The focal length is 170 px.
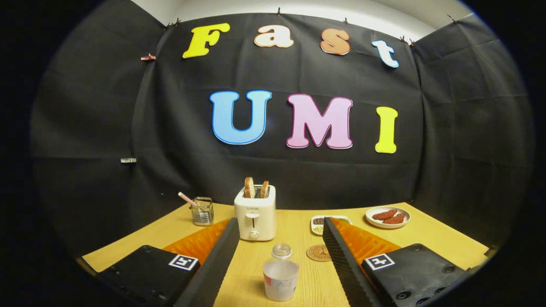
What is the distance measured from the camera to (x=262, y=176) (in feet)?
2.724

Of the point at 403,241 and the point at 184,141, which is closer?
the point at 403,241

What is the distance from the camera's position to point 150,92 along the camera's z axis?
810 mm

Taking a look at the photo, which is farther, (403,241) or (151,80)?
(151,80)

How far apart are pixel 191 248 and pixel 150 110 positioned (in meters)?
1.049

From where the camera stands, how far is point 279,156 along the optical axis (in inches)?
32.58

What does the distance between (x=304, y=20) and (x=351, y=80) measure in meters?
0.590

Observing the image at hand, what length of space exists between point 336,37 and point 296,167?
0.959m

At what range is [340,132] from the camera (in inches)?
32.69

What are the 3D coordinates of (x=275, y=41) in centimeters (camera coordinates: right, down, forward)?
(0.3, -73.5, 81.0)

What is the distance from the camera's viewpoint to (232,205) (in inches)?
31.12

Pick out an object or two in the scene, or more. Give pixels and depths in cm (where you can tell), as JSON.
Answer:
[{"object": "round coaster", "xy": [318, 253], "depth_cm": 38.0}, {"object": "wire holder", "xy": [203, 211]}, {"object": "small bottle", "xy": [282, 251], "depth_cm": 23.2}, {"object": "small tray", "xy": [319, 223], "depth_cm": 58.0}, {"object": "clear cup", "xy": [280, 280]}, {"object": "yellow wooden desk", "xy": [307, 301]}]

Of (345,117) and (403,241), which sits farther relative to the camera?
(345,117)

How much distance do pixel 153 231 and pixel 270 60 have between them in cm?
103.0

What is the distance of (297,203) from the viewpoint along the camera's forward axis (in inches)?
33.04

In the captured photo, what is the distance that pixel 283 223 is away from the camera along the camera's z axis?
61.0 centimetres

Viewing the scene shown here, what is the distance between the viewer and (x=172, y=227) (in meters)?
0.507

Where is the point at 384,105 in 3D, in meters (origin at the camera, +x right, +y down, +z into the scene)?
(0.646, -0.317, 0.838)
